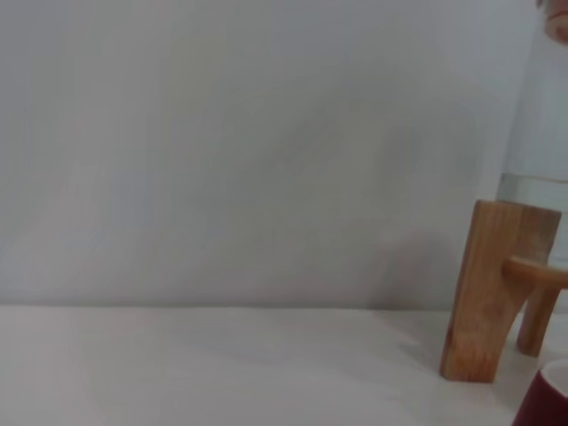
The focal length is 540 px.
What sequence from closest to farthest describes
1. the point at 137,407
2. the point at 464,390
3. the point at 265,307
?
the point at 137,407, the point at 464,390, the point at 265,307

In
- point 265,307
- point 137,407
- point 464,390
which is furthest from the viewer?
point 265,307

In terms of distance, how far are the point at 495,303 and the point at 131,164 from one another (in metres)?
0.310

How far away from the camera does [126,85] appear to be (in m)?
0.441

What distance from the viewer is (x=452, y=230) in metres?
0.607

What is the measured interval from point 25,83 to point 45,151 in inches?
2.05

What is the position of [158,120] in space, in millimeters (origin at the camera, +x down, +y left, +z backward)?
(-80, 101, -456)

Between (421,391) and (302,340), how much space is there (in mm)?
103

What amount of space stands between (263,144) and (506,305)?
24.5cm

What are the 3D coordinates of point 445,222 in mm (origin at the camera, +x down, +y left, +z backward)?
(7, -186, -601)

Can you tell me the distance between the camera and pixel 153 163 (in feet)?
1.515

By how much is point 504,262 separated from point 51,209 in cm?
35.4

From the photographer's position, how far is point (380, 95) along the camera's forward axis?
21.05 inches

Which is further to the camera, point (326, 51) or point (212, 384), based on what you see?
point (326, 51)

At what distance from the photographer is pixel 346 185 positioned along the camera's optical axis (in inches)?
21.29

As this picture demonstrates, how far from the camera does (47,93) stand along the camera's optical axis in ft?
1.376

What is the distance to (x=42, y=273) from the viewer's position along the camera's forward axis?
17.47 inches

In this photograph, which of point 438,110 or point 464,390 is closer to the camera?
point 464,390

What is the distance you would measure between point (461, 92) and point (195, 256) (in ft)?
1.069

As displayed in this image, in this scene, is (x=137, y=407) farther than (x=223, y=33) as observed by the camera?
No

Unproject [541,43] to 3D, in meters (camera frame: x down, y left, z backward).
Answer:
(-0.137, -0.210, -0.436)

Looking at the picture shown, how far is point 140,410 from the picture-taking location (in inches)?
11.92

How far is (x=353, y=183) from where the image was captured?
0.543 m
